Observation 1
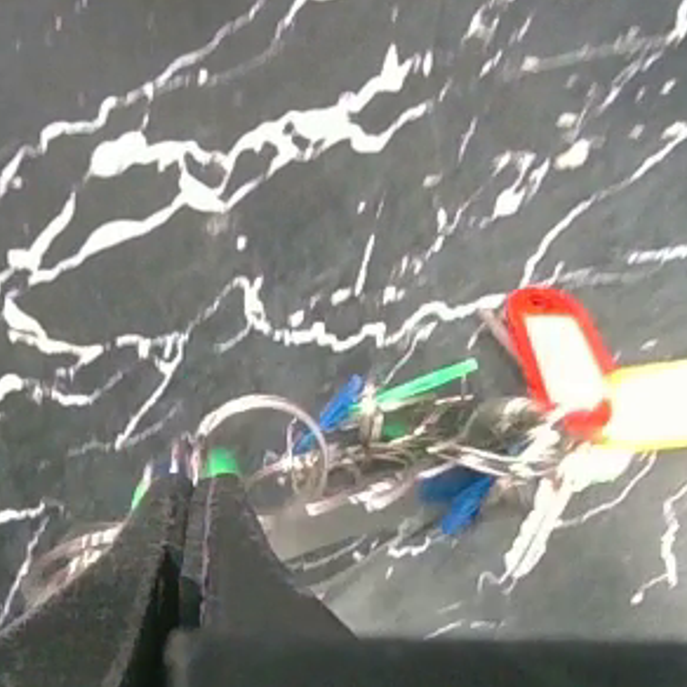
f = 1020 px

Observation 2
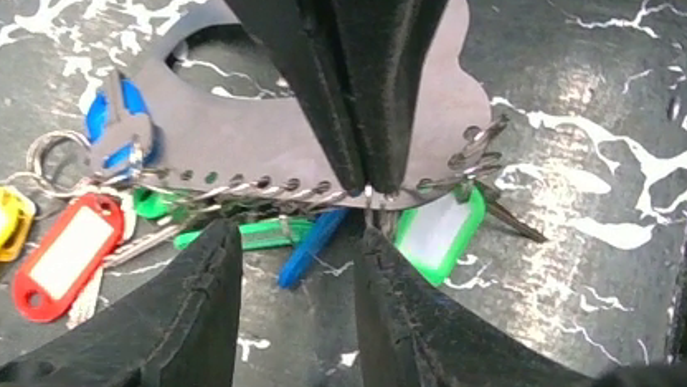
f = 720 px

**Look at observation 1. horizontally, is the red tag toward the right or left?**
right

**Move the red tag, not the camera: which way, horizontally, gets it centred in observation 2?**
right

